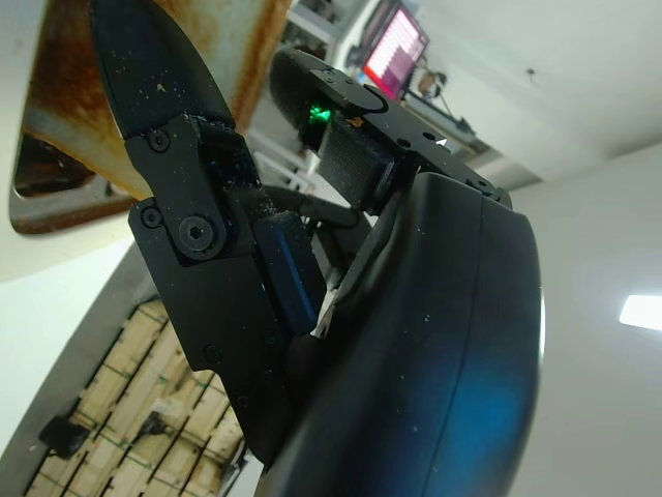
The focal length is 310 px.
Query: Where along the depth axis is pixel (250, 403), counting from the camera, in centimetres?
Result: ~7 cm
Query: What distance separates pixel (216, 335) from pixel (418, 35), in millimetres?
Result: ~1652 mm
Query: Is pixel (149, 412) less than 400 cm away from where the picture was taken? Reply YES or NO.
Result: YES
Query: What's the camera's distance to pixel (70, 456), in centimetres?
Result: ~176 cm
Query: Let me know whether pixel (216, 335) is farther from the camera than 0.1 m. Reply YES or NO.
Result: NO
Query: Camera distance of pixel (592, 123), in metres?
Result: ~2.34 m
